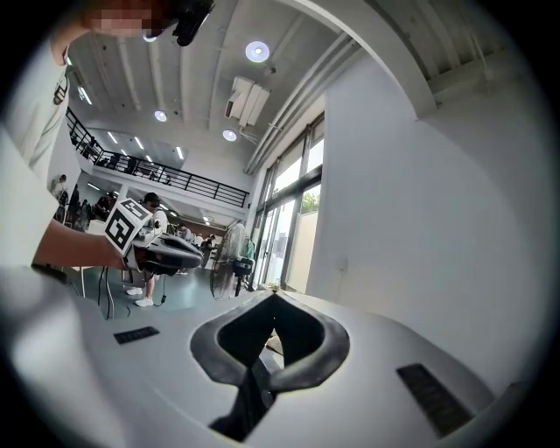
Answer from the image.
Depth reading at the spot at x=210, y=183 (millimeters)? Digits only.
4984
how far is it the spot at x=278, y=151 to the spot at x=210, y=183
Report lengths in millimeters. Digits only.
3021
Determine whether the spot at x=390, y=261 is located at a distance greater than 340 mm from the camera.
Yes.
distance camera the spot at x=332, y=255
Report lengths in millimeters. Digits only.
1143
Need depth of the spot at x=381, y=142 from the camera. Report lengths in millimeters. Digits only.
895
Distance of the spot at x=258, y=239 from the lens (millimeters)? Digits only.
3891
